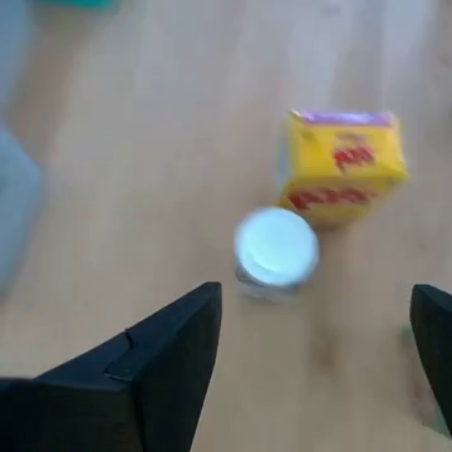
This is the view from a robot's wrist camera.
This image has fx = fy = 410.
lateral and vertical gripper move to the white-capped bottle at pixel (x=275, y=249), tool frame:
1 cm left, 3 cm down
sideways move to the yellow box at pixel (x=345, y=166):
3 cm right
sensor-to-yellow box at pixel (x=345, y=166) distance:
23 cm
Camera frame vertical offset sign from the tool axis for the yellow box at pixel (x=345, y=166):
up
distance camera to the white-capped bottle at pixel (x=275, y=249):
23 cm
